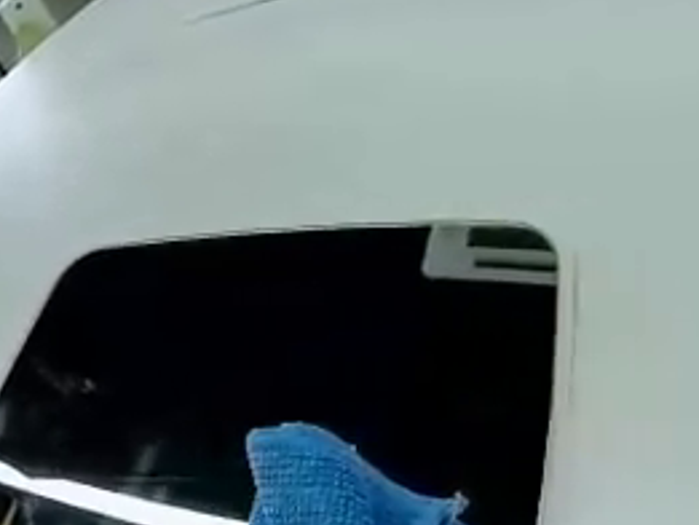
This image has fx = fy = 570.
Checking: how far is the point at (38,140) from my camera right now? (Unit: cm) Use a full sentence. In this image, the depth of the point at (38,140) is roughly 45.7 cm.
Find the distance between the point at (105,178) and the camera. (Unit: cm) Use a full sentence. The distance between the lens and the point at (105,178) is 33.8 cm.
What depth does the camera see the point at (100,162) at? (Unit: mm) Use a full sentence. The point at (100,162) sits 359 mm from the camera.
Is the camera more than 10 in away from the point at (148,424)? Nope.
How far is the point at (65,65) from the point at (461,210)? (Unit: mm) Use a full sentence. The straight-line distance between the point at (65,65) and the point at (461,210) is 646 mm.
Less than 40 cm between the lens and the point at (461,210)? Yep.
